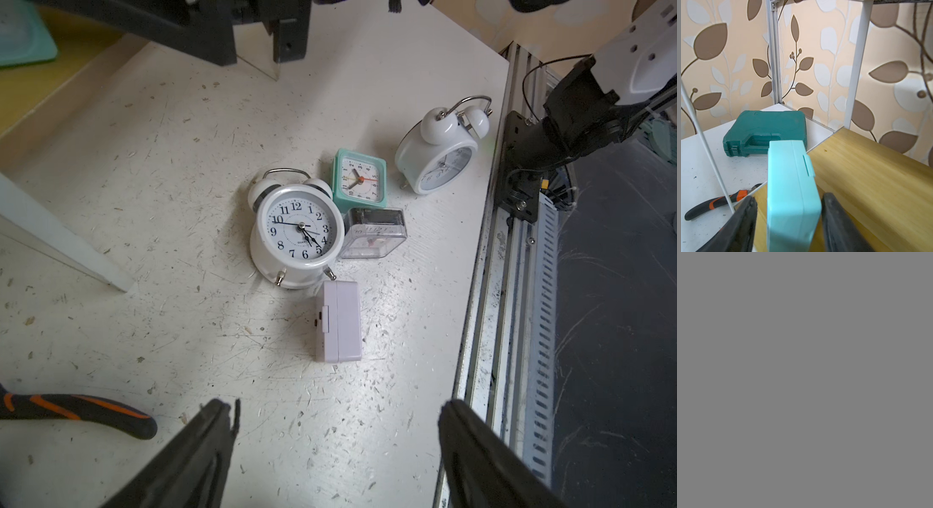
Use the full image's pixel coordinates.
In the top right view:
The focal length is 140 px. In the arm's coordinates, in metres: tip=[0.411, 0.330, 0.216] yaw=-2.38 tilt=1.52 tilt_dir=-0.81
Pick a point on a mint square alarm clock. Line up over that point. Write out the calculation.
Mint square alarm clock: pixel (791, 192)
Where the gripper would land: (787, 204)
Gap right in the image ~ 0.002 m
Gap up in the image ~ -0.003 m
Image right, in the arm's axes = (cos(yaw), sin(yaw)) = (cos(-2.38), sin(-2.38)) = (-0.724, -0.690)
Image up, in the arm's axes = (-sin(yaw), cos(yaw)) = (0.690, -0.724)
Move = gap right * image right + gap up * image up = 0.002 * (-0.724, -0.690) + (-0.003) * (0.690, -0.724) = (-0.004, 0.001) m
Target = tip + move = (0.411, 0.330) + (-0.004, 0.001) = (0.407, 0.331) m
Distance to move = sqrt((-0.004)**2 + 0.001**2) = 0.004 m
Lined up to begin with (within 0.02 m)? 0.004 < 0.02, so yes
